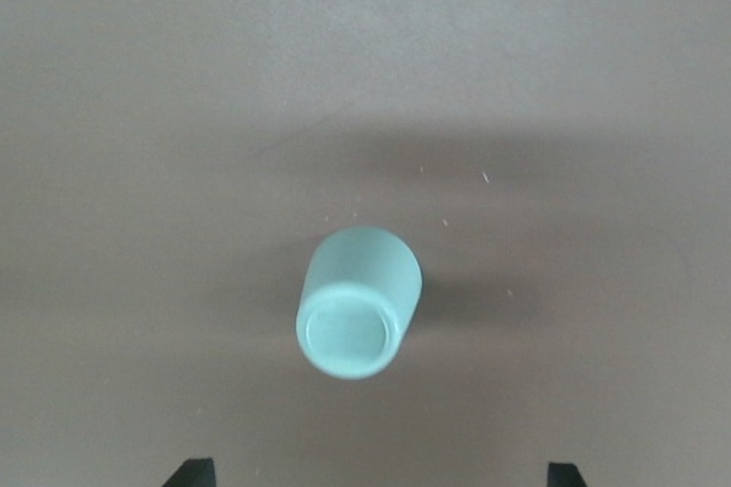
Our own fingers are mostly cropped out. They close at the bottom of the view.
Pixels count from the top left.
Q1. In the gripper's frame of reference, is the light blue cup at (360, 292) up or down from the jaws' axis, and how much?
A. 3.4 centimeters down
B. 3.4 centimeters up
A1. B.

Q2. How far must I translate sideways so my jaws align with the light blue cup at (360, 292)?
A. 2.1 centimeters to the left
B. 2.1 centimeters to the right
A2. A.

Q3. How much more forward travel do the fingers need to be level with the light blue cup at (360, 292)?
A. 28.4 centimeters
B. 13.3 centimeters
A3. B.

